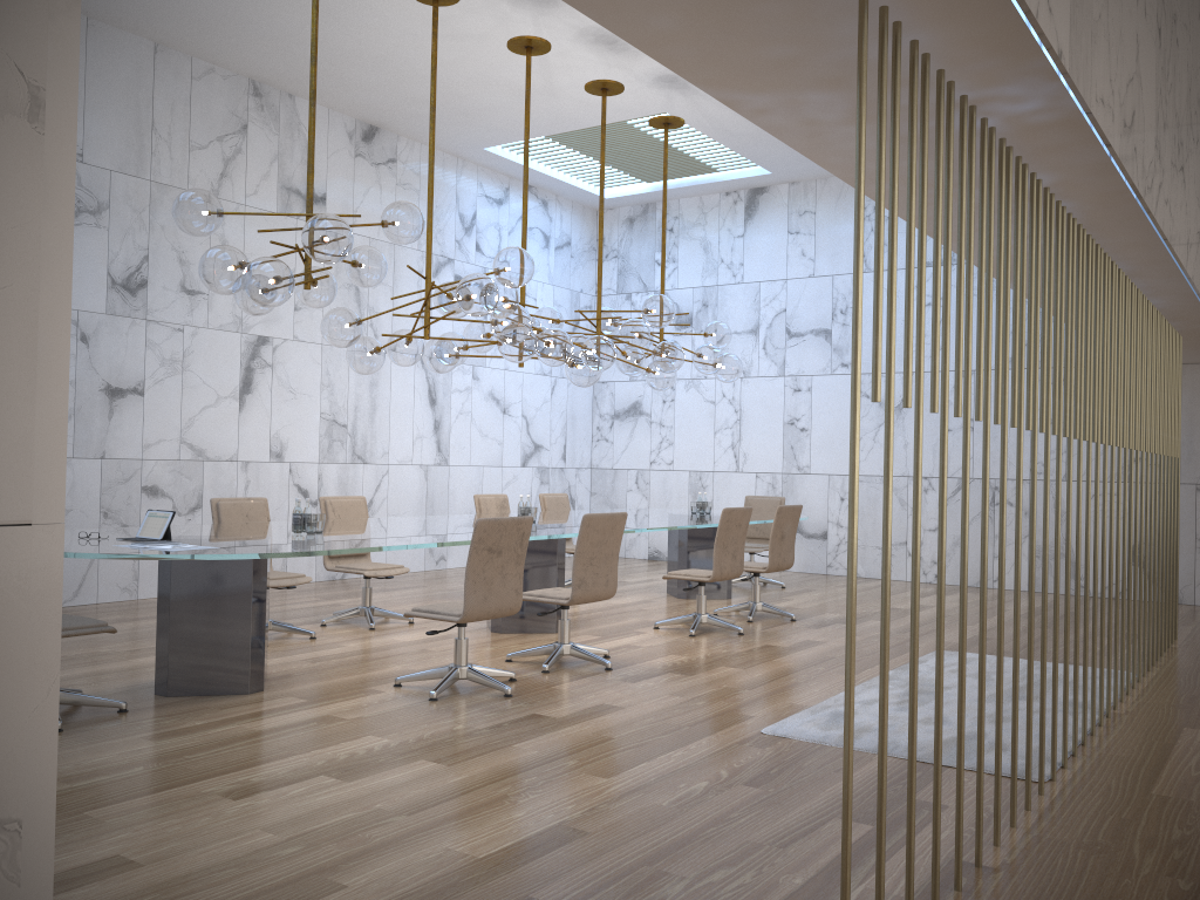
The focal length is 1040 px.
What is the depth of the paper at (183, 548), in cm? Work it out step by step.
Edges: (142, 546), (214, 546)
Actual span: about 35.5 cm
Apparent span = 214 - 142 = 72 px
Distance = focal length * actual span / apparent span = 1040 * 35.5 / 72 = 512.8 cm
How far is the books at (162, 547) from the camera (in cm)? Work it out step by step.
Edges: (135, 548), (205, 546)
Actual span: about 35.0 cm
Apparent span = sqrt((205 - 135)^2 + (548 - 546)^2) = 70 px
Distance = focal length * actual span / apparent span = 1040 * 35.0 / 70 = 520.0 cm
